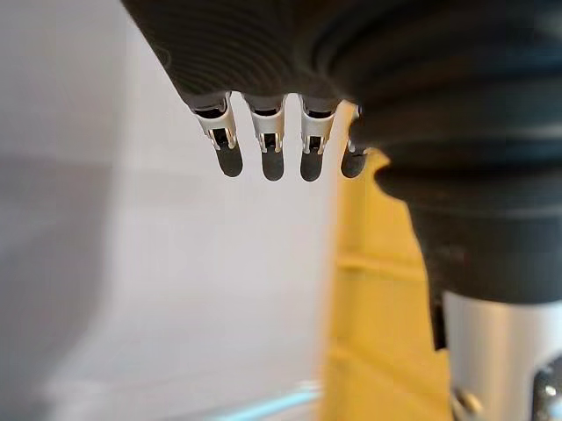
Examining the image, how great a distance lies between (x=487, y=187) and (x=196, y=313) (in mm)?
659

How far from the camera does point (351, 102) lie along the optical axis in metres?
0.081

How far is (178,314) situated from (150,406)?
0.202m

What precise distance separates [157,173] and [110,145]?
95 millimetres

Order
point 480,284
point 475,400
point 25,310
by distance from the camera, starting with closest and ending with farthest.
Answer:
1. point 480,284
2. point 475,400
3. point 25,310

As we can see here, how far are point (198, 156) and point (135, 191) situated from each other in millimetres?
152

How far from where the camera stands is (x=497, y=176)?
68 millimetres

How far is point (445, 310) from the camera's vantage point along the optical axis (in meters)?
0.104

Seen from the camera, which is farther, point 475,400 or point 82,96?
point 82,96

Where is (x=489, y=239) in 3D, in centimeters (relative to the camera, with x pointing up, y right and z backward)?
(-0.7, 7.2, -9.5)

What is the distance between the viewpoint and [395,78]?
68 mm

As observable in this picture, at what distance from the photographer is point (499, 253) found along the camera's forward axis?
110 mm

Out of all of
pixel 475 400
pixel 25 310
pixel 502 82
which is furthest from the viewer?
pixel 25 310

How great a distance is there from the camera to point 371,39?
0.238 feet

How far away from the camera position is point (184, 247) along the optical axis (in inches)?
23.64

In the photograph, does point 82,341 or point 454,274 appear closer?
point 454,274

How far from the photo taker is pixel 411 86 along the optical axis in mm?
62

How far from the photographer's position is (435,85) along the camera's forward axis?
6.8 centimetres

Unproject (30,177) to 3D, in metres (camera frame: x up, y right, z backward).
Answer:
(0.072, -0.447, -0.454)

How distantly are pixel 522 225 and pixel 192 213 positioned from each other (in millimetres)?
589

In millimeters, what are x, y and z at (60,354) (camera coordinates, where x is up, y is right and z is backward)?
(-250, -423, -485)

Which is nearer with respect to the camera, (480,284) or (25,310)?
(480,284)

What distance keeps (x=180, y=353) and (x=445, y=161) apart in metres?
0.692
